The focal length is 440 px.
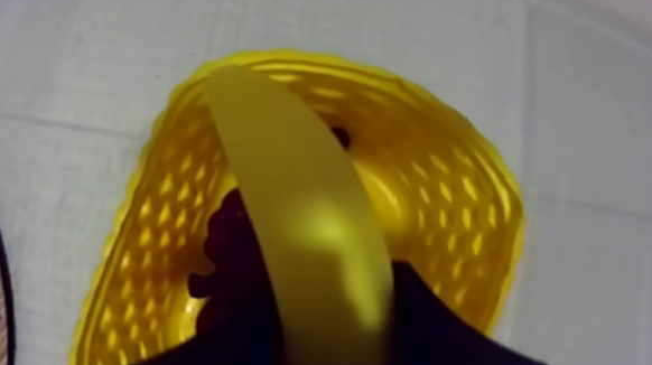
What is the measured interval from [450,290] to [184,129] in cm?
16.7

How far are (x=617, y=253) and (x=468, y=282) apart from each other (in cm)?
19.8

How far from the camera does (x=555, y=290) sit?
11.88 inches

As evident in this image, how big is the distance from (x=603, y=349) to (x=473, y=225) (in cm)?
21.2

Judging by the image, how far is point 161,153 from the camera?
0.186 meters

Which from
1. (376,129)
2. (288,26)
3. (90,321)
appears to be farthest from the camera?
(288,26)

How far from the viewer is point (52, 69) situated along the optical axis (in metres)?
0.266

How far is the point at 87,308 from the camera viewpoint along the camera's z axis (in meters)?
0.164

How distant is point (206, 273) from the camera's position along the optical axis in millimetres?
244

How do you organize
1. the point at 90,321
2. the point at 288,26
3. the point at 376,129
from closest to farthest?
1. the point at 90,321
2. the point at 376,129
3. the point at 288,26

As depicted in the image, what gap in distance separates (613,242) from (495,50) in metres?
0.194

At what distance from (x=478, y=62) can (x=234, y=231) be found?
0.219 m

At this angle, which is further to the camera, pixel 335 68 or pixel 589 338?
pixel 589 338

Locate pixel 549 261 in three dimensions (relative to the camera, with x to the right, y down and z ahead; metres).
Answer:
(0.173, 0.062, 0.303)

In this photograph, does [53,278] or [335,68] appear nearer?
[335,68]

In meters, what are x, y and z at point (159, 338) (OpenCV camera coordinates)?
(-0.095, 0.088, 0.224)

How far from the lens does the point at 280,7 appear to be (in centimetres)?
29.3

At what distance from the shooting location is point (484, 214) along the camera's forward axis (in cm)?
22.6

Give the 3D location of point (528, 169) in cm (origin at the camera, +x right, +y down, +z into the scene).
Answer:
(15.4, -1.0, 30.8)

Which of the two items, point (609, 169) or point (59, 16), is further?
point (609, 169)

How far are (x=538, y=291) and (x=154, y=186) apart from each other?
278mm

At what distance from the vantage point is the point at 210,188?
0.792 feet

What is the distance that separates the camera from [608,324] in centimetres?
30.7
